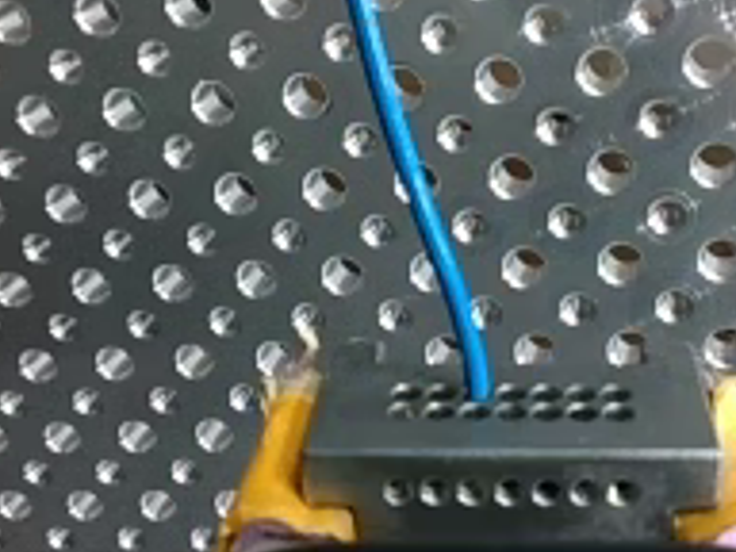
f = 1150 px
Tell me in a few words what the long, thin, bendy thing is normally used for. carrying electricity or signals
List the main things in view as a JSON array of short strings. ["blue wire", "dark grey block with rows of holes", "metal surface with a pattern of round holes or bumps", "yellow-orange gripper fingers"]
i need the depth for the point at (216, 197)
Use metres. 0.250 m
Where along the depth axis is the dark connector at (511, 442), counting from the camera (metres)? 0.116 m
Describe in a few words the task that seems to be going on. inserting a wire into a connector
